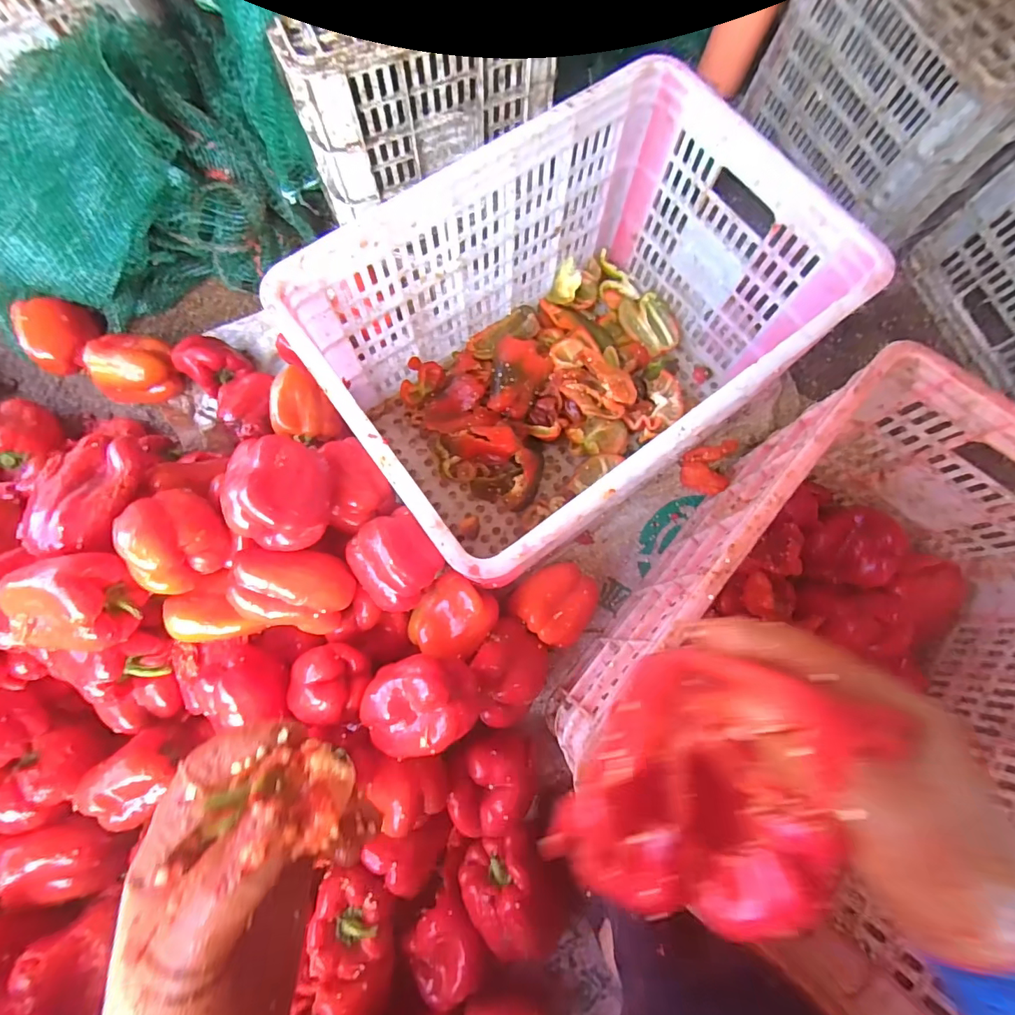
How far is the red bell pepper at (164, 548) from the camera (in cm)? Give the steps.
Edge pixels: (128, 570), (217, 511)
True size ~ 10.5 cm
Apparent size = sqrt((217 - 128)**2 + (570 - 511)**2) = 107 px
Focal length ~ 480 px
Distance from the camera = focal length * true size / apparent size = 480 * 10.5 / 107 = 47.1 cm
